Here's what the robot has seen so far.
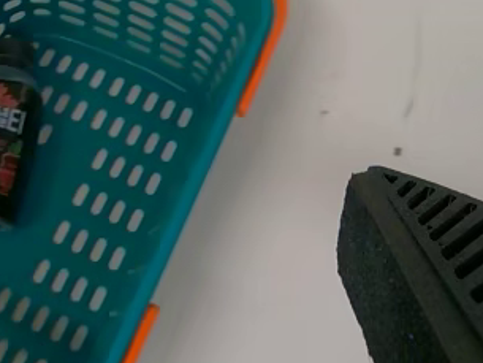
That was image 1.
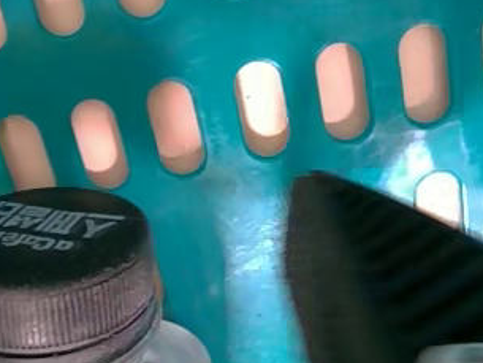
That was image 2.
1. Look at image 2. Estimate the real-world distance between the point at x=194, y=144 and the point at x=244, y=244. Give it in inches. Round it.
1 inch
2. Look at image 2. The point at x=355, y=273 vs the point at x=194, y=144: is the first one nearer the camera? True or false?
true
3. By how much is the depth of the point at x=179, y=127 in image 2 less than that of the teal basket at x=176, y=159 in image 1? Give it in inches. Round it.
17 inches
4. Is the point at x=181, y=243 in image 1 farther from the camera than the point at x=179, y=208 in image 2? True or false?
true
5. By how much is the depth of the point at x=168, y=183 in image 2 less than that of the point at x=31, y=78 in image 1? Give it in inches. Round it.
15 inches
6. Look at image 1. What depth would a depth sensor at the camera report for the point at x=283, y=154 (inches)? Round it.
17 inches
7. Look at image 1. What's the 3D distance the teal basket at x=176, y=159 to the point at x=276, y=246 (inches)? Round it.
7 inches
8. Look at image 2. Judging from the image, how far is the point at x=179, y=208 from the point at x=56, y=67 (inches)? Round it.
2 inches
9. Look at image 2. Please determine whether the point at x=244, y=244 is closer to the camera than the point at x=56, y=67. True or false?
false
